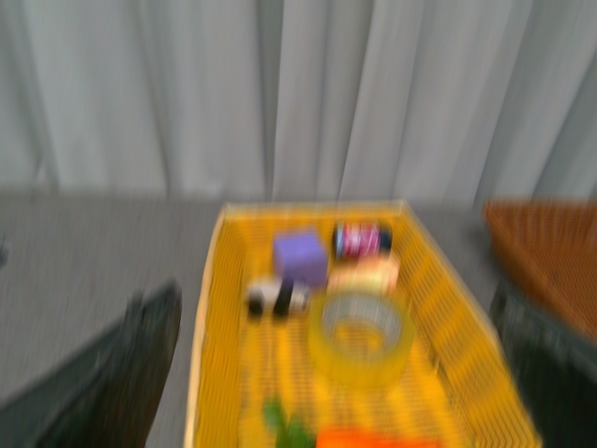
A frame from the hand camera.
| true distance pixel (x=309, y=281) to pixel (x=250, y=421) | 18.1 cm. |
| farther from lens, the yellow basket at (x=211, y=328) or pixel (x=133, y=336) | The yellow basket at (x=211, y=328). |
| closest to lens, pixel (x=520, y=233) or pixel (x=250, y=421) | Pixel (x=250, y=421). |
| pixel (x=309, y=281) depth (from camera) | 47.0 cm. |
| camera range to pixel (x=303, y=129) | 61.8 cm. |
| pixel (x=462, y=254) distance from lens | 58.6 cm. |
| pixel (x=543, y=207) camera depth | 59.9 cm. |
